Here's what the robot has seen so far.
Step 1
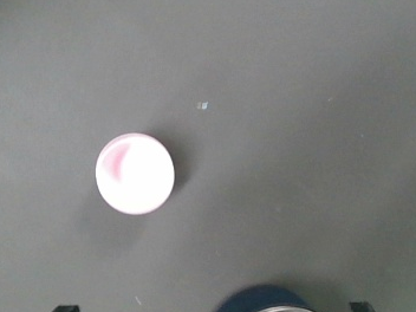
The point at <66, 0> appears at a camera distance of 0.52m.
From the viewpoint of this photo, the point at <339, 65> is 0.58m away.
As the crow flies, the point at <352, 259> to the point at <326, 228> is 0.06m.
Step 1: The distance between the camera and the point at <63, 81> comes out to 0.52m.
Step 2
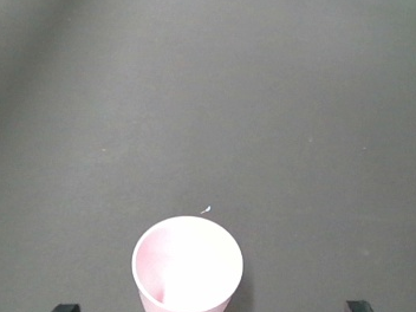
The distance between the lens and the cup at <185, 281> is 0.37m.
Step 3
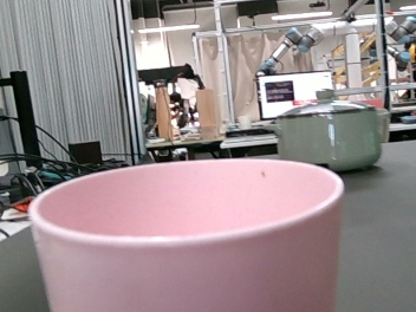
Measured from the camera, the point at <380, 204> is 0.67m away.
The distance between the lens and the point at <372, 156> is 1.01m.
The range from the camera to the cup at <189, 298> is 0.08m.
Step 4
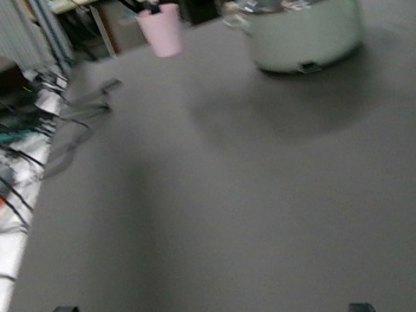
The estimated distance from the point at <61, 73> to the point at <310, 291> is 1.19m.
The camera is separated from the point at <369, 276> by 0.45m.
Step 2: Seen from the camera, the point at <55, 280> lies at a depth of 0.39m.
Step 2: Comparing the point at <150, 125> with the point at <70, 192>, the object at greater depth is the point at <150, 125>.
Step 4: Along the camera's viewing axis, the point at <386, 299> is 0.42m out.
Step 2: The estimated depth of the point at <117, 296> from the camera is 0.38m.
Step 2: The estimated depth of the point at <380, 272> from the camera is 0.41m.
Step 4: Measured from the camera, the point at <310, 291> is 0.46m away.
